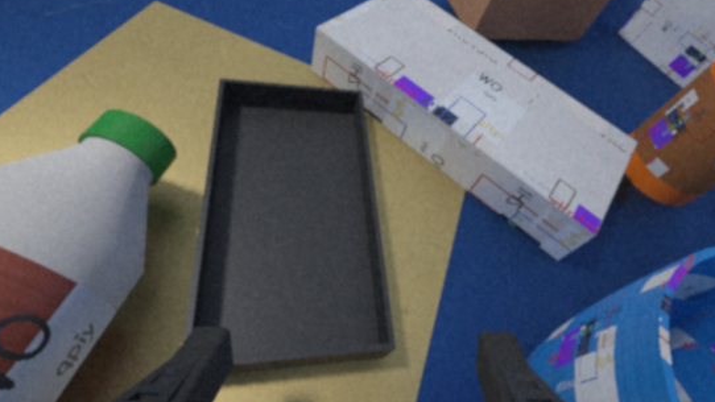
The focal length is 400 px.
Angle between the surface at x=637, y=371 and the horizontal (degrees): 90°
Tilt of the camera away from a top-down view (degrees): 32°
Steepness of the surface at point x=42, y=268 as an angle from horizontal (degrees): 39°
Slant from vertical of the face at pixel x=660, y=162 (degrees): 0°
